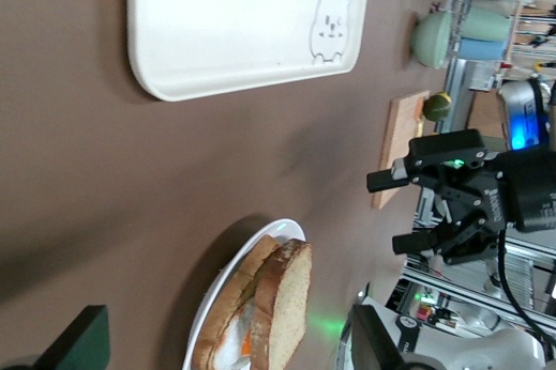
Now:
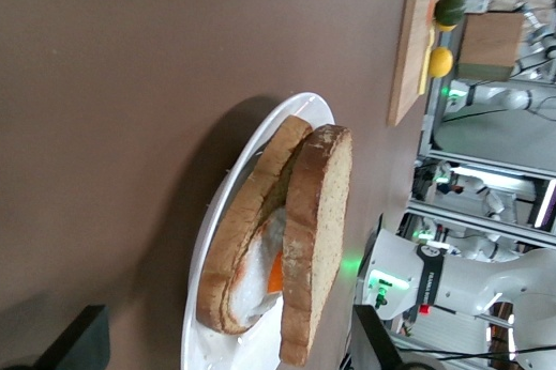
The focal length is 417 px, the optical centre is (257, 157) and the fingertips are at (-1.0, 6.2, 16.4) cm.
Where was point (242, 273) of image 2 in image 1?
[224, 341]
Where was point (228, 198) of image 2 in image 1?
[219, 290]
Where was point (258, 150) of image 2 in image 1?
[241, 259]
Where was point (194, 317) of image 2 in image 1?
[189, 368]
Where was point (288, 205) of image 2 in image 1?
[256, 299]
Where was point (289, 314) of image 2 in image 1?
out of view
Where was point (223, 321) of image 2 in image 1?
out of view
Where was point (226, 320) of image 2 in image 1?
out of view
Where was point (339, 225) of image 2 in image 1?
[299, 308]
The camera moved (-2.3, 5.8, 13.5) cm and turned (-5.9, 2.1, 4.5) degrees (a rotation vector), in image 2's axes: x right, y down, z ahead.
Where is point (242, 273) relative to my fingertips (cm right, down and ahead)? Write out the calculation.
Match in image 1: (224, 341)
Lens distortion: small, but the parallax is too slight for a reliable depth
Depth by eye: about 23.5 cm
Right of the camera = (x - centre x) * depth / focal length = (242 - 257) * 23.5 / 417 = -0.8 cm
Down from the camera = (y - centre y) * depth / focal length = (273 - 157) * 23.5 / 417 = 6.5 cm
From the fingertips = (right, down, depth) - fingertips = (-0.8, 6.5, 23.5) - (-1.0, 6.2, 16.4) = (0.2, 0.3, 7.1) cm
Between the fingers? no
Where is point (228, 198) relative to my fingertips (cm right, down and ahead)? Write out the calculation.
Match in image 1: (219, 290)
Lens distortion: small
With the camera's turn undone = (219, 290) rotated by (5.9, -2.1, -4.5) degrees = (213, 248)
Shift in y = 248 - 198 = 50 px
Pixels from centre = 248 - 157 = 91 px
Depth = (focal length * move down - pixels from centre * move ahead) / shift = (417 * 5.8 - 91 * 13.5) / 50 = (2418.6 - 1228.5) / 50 = 1190.1 / 50 = 23.8 cm
Right of the camera = (x - centre x) * depth / focal length = (228 - 257) * 23.8 / 417 = -1.7 cm
Down from the camera = (y - centre y) * depth / focal length = (198 - 157) * 23.8 / 417 = 2.3 cm
From the fingertips = (right, down, depth) - fingertips = (-1.7, 2.3, 23.8) - (-1.0, 6.2, 16.4) = (-0.7, -3.9, 7.4) cm
Between the fingers? no
